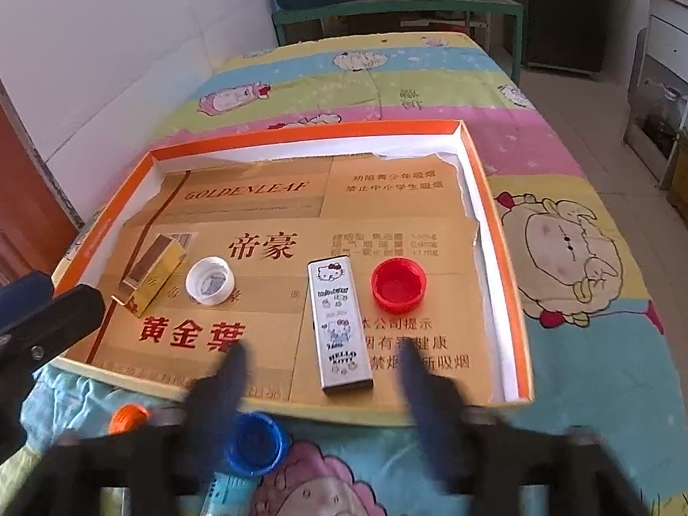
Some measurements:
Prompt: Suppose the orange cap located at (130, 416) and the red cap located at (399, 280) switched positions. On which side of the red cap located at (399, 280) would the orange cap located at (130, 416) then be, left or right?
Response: right

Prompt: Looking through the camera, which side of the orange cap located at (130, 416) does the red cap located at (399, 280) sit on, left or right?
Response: right

